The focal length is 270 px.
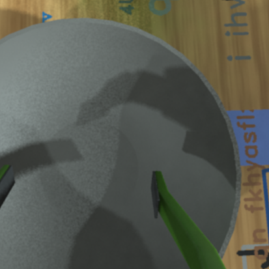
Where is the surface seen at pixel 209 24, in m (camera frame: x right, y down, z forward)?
(0.065, -0.097, 0.235)

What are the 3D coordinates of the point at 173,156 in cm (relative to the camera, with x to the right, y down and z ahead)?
(3.0, 1.6, 20.5)

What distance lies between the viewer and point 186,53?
0.756ft

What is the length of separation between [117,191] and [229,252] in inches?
3.95

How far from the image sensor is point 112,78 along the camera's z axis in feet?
0.667

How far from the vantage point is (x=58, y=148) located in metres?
0.210

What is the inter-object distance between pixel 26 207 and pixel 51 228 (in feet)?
0.080

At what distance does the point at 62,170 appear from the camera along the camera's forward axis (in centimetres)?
20.9

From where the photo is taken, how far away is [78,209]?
0.207 metres

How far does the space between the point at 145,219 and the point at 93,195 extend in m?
0.044

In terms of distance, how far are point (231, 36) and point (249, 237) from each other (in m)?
0.168

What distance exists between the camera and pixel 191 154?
196mm

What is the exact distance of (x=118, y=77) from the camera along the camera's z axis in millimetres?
202

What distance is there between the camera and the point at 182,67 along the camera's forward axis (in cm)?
17.3

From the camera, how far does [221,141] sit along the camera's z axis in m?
0.173

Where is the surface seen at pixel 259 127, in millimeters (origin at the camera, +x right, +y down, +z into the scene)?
(104, -6, 228)
